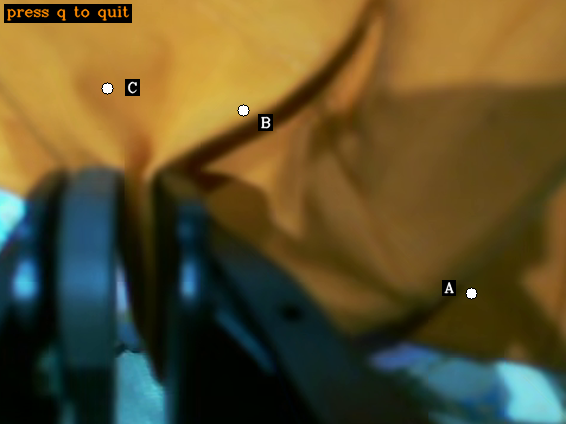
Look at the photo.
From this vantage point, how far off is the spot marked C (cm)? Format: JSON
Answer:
{"value_cm": 13.2}
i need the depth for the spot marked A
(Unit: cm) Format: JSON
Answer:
{"value_cm": 15.2}
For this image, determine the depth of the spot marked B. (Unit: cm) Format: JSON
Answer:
{"value_cm": 13.5}
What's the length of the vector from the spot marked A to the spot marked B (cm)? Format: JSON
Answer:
{"value_cm": 6.3}
